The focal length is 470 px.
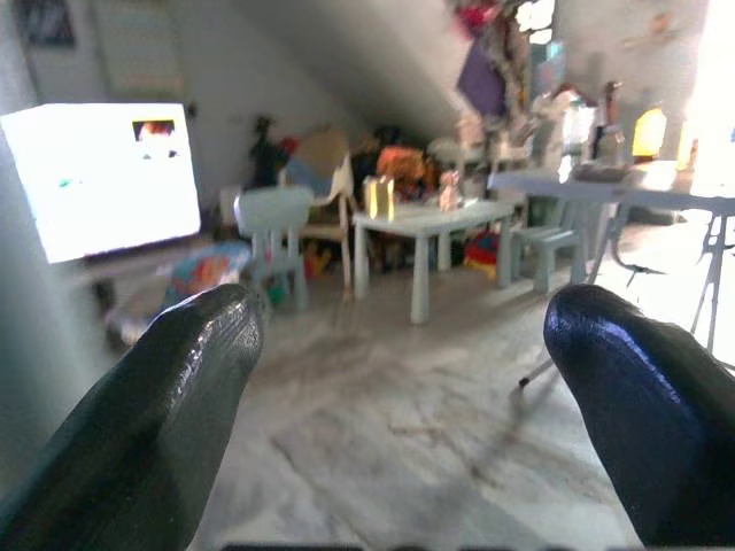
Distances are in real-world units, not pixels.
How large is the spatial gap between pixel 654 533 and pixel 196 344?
76mm

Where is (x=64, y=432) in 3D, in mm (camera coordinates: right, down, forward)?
(-38, 20, 59)

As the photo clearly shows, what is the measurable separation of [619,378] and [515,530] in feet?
4.007

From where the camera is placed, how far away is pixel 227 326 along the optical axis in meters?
0.081

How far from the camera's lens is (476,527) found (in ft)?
3.670

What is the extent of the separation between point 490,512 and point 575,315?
1243 mm

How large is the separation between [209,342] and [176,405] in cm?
1.3

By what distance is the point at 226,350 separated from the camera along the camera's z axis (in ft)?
0.259

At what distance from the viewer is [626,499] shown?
0.253 feet

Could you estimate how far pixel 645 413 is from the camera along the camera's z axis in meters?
0.071

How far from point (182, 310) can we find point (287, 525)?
1252 mm

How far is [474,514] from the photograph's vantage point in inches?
45.35

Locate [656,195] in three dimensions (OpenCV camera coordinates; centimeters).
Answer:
(67.4, -18.7, 110.2)

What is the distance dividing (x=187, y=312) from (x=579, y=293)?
0.075 m

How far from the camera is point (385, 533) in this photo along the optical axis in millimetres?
1119

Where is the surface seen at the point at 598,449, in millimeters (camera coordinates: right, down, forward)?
(42, 32, 85)

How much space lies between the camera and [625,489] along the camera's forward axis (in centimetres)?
7.7

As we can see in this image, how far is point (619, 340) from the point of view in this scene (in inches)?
3.09
